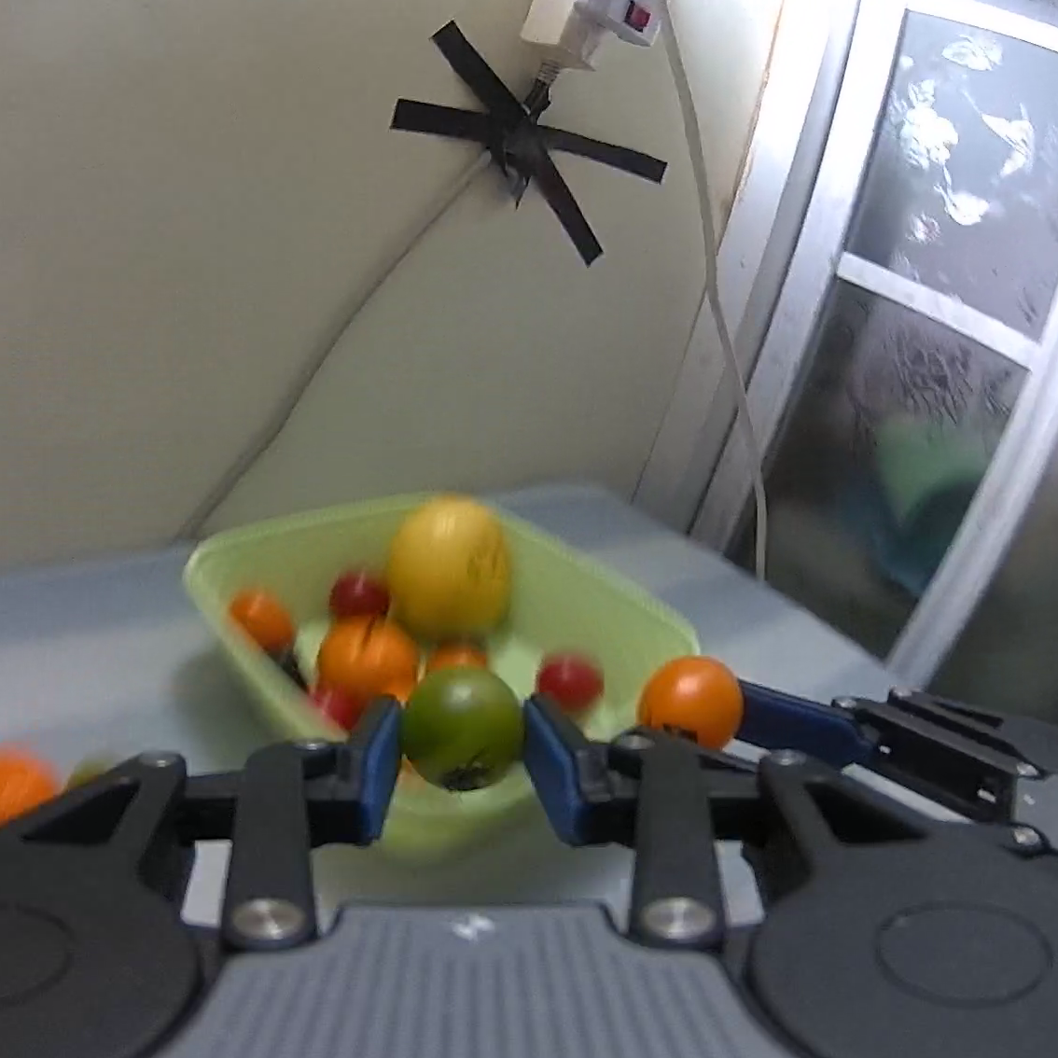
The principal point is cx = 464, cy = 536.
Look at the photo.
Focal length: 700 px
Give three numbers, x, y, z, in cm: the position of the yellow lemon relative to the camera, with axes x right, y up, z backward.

[-1.0, -0.8, -30.9]

